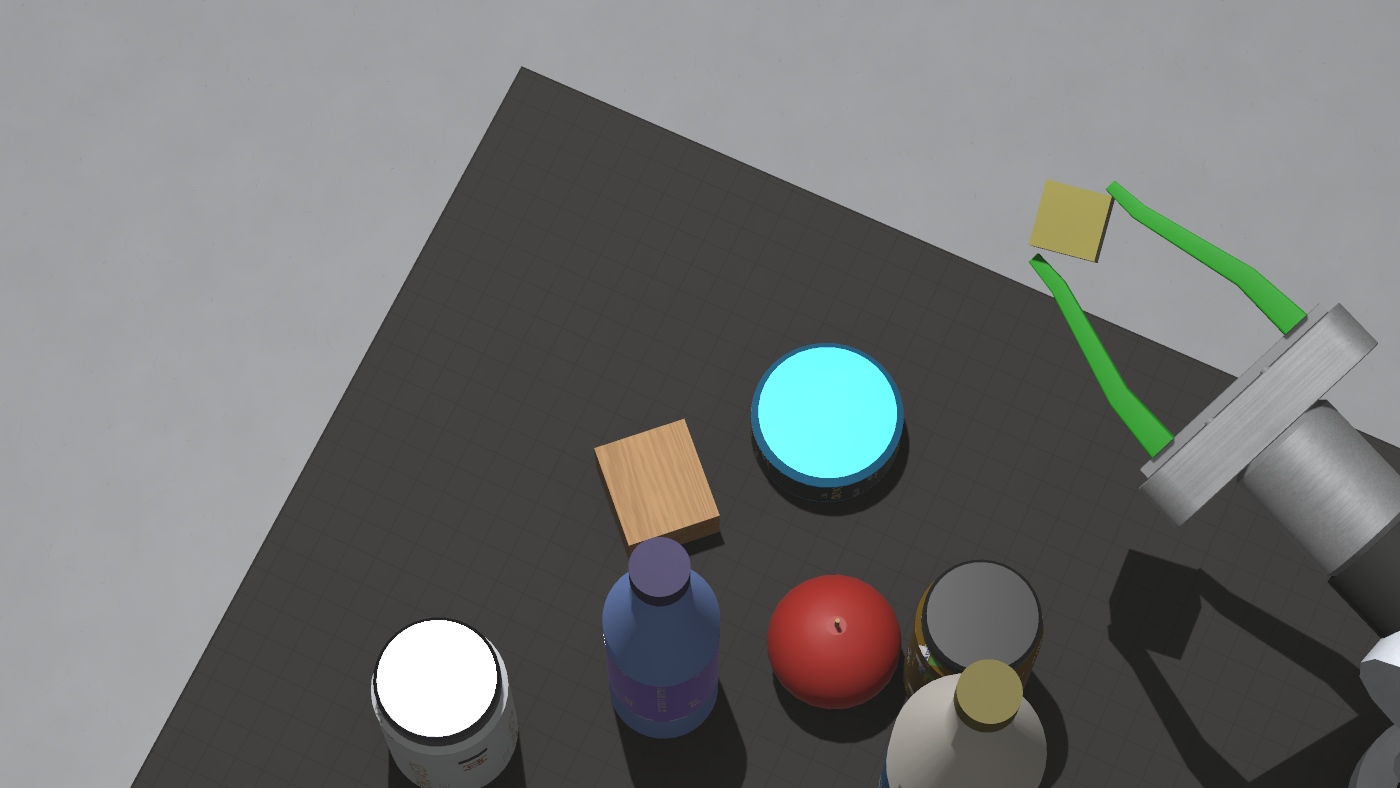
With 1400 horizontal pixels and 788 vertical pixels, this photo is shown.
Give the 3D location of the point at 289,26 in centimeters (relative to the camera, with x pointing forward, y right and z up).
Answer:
(282.5, -36.7, 32.9)

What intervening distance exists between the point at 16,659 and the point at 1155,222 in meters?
1.45

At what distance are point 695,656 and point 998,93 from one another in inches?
51.33

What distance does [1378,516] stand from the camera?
141.3 centimetres

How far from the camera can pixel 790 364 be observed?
1761 mm

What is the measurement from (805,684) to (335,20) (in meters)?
1.30

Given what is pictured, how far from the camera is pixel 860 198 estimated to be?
2770 mm

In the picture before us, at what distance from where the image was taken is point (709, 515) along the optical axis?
173.6cm

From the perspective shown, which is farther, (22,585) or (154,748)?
(22,585)

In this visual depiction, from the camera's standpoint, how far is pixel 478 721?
1.60 m

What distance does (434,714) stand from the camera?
1.61 metres

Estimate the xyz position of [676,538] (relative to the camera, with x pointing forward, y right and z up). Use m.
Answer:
(1.748, -0.013, -0.080)

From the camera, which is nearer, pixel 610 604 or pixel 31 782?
pixel 610 604

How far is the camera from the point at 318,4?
2.83 metres

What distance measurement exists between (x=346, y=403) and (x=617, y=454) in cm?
16.3

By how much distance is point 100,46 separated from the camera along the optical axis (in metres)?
2.82

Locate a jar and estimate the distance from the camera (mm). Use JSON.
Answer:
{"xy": [444, 704], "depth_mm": 1607}

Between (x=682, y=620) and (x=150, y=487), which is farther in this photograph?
(x=150, y=487)
